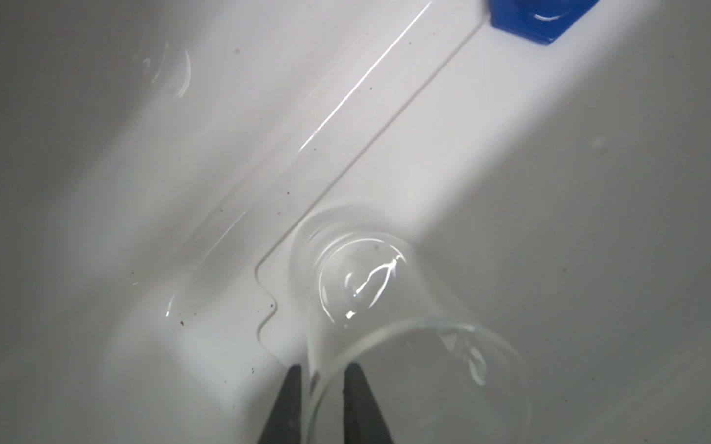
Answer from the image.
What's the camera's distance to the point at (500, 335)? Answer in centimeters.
15.9
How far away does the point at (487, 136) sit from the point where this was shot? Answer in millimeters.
141
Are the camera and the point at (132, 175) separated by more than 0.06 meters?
yep
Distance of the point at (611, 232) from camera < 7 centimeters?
nope
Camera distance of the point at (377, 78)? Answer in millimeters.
133
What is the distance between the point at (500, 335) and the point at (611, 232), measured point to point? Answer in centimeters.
6.2
